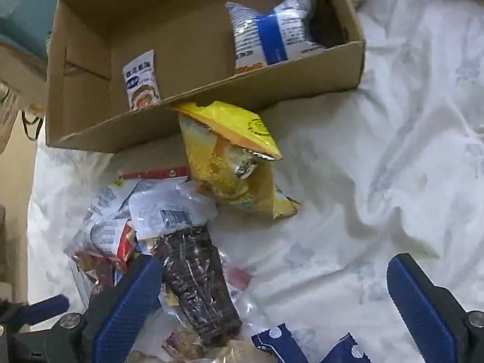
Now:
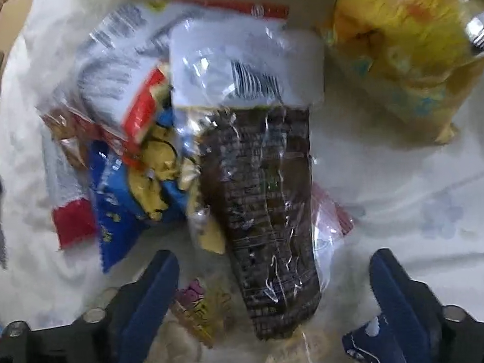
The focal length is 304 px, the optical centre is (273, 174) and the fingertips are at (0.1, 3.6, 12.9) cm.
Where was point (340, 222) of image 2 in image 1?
[241, 278]
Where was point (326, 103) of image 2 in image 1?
[220, 215]
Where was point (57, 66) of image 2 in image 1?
[69, 224]
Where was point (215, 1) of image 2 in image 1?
[150, 172]
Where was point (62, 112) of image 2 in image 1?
[83, 254]
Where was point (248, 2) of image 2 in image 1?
[166, 169]
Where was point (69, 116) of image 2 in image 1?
[88, 257]
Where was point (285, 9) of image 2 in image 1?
[185, 168]
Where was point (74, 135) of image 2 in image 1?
[92, 267]
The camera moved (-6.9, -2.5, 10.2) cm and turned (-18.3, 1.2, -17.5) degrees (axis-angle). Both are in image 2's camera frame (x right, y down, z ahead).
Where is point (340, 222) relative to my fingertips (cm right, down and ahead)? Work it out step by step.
Same point in image 1: (241, 278)
Lens distortion: small
With the camera's turn undone = (241, 278) rotated by (18.3, -1.2, 17.5) degrees = (222, 164)
Disparity in x = 222 - 340 = -118 px
Pixels from centre = 222 - 273 = -51 px
Depth = (focal length × move right - pixels from centre × move ahead) / disparity = (304 × (-6.9) - (-51) × 10.2) / (-118) = (-2097.6 - (-520.2)) / (-118) = -1577.4 / (-118) = 13.4 cm
Right of the camera = (x - centre x) × depth / focal length = (340 - 273) × 13.4 / 304 = 3.0 cm
Down from the camera = (y - centre y) × depth / focal length = (222 - 174) × 13.4 / 304 = 2.1 cm
Offset = (right, down, depth) - fingertips = (3.0, 2.1, 13.4) - (0.1, 3.6, 12.9) = (2.9, -1.5, 0.5) cm
Would closing now pinch that exact spot? maybe
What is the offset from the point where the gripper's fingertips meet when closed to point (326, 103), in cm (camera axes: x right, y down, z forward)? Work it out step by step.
Same point in image 1: (220, 215)
Lens distortion: small
With the camera's turn undone = (220, 215) rotated by (18.3, -1.2, 17.5) degrees = (217, 99)
Disparity in x = 217 - 326 = -109 px
Pixels from centre = 217 - 273 = -56 px
Depth = (focal length × move right - pixels from centre × move ahead) / disparity = (304 × (-6.9) - (-56) × 10.2) / (-109) = (-2097.6 - (-571.2)) / (-109) = -1526.4 / (-109) = 14.0 cm
Right of the camera = (x - centre x) × depth / focal length = (326 - 273) × 14.0 / 304 = 2.4 cm
Down from the camera = (y - centre y) × depth / focal length = (103 - 174) × 14.0 / 304 = -3.3 cm
Offset = (right, down, depth) - fingertips = (2.4, -3.3, 14.0) - (0.1, 3.6, 12.9) = (2.3, -6.9, 1.1) cm
Would closing now pinch that exact spot? no
